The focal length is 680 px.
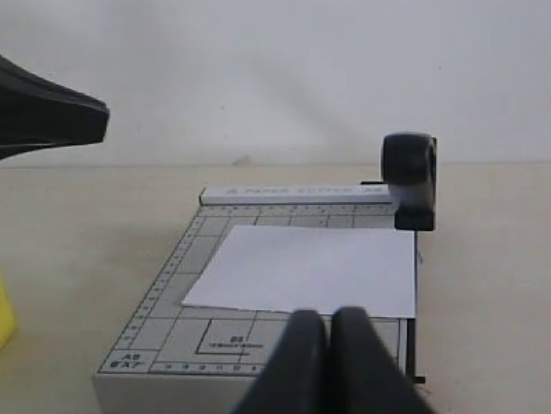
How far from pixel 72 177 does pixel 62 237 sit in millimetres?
132

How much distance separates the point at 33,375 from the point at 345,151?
367 mm

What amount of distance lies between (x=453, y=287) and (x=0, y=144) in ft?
1.02

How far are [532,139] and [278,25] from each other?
27.0cm

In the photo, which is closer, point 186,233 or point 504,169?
point 186,233

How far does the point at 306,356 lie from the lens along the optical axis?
9.8cm

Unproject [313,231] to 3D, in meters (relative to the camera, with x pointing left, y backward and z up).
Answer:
(-0.029, -0.511, -0.019)

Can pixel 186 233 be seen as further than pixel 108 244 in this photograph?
No

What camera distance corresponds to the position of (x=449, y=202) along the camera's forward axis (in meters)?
0.60

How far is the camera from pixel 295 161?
0.72m

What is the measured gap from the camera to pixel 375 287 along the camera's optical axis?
1.442 feet

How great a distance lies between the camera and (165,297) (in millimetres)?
461

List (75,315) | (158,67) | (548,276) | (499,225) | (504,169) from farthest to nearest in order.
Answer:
(158,67), (504,169), (499,225), (75,315), (548,276)

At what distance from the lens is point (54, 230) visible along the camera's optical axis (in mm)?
645

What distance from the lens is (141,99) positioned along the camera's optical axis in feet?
2.36

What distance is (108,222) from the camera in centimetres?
64.7

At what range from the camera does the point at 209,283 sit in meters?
0.47

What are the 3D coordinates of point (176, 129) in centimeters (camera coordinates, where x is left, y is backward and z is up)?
(10.4, -73.0, 8.2)

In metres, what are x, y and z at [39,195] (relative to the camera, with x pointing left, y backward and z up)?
(0.238, -0.718, 0.012)

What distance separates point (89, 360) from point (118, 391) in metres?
0.08

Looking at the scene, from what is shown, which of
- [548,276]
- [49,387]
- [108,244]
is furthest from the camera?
[108,244]

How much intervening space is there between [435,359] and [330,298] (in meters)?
0.08

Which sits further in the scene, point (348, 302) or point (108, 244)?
point (108, 244)
